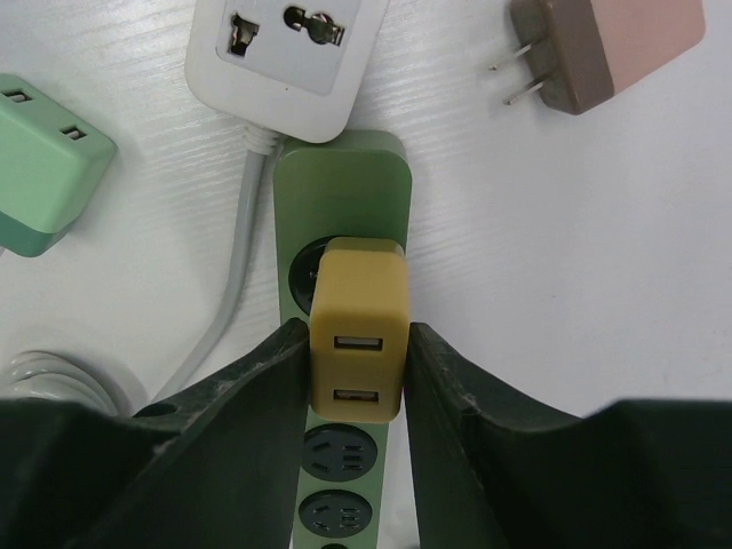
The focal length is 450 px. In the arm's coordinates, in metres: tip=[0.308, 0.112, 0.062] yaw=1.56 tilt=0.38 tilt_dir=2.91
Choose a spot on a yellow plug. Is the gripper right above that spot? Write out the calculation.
Yellow plug: pixel (359, 315)
Going straight down, the gripper lands at: (355, 327)
Error right in the image ≈ -0.001 m
Error up in the image ≈ 0.023 m
Image right, in the arm's axes = (cos(yaw), sin(yaw)) = (cos(1.56), sin(1.56)) = (0.011, 1.000)
Image up, in the arm's axes = (-sin(yaw), cos(yaw)) = (-1.000, 0.011)
Move = error right × image right + error up × image up = -0.001 × (0.011, 1.000) + 0.023 × (-1.000, 0.011) = (-0.023, -0.001) m
Target = tip + move = (0.308, 0.112) + (-0.023, -0.001) = (0.285, 0.111) m
Distance to move = √((-0.023)² + (-0.001)²) = 0.023 m
Lined up (within 0.02 m)? 0.023 ≥ 0.02, so no
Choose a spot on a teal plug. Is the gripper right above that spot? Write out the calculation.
Teal plug: pixel (54, 157)
Going straight down, the gripper lands at: (355, 327)
Error right in the image ≈ -0.092 m
Error up in the image ≈ 0.053 m
Image right, in the arm's axes = (cos(yaw), sin(yaw)) = (cos(1.56), sin(1.56)) = (0.011, 1.000)
Image up, in the arm's axes = (-sin(yaw), cos(yaw)) = (-1.000, 0.011)
Move = error right × image right + error up × image up = -0.092 × (0.011, 1.000) + 0.053 × (-1.000, 0.011) = (-0.054, -0.091) m
Target = tip + move = (0.308, 0.112) + (-0.054, -0.091) = (0.254, 0.021) m
Distance to move = √((-0.054)² + (-0.091)²) = 0.106 m
Lined up (within 0.02 m)? 0.106 ≥ 0.02, so no
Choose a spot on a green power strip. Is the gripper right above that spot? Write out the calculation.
Green power strip: pixel (344, 188)
Going straight down, the gripper lands at: (355, 327)
Error right in the image ≈ -0.002 m
Error up in the image ≈ 0.043 m
Image right, in the arm's axes = (cos(yaw), sin(yaw)) = (cos(1.56), sin(1.56)) = (0.011, 1.000)
Image up, in the arm's axes = (-sin(yaw), cos(yaw)) = (-1.000, 0.011)
Move = error right × image right + error up × image up = -0.002 × (0.011, 1.000) + 0.043 × (-1.000, 0.011) = (-0.043, -0.002) m
Target = tip + move = (0.308, 0.112) + (-0.043, -0.002) = (0.265, 0.110) m
Distance to move = √((-0.043)² + (-0.002)²) = 0.043 m
Lined up (within 0.02 m)? 0.043 ≥ 0.02, so no
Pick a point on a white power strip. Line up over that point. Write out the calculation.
White power strip: pixel (276, 63)
Going straight down, the gripper lands at: (355, 327)
Error right in the image ≈ -0.021 m
Error up in the image ≈ 0.080 m
Image right, in the arm's axes = (cos(yaw), sin(yaw)) = (cos(1.56), sin(1.56)) = (0.011, 1.000)
Image up, in the arm's axes = (-sin(yaw), cos(yaw)) = (-1.000, 0.011)
Move = error right × image right + error up × image up = -0.021 × (0.011, 1.000) + 0.080 × (-1.000, 0.011) = (-0.080, -0.020) m
Target = tip + move = (0.308, 0.112) + (-0.080, -0.020) = (0.228, 0.092) m
Distance to move = √((-0.080)² + (-0.020)²) = 0.082 m
Lined up before the move (within 0.02 m)? 0.082 ≥ 0.02, so no
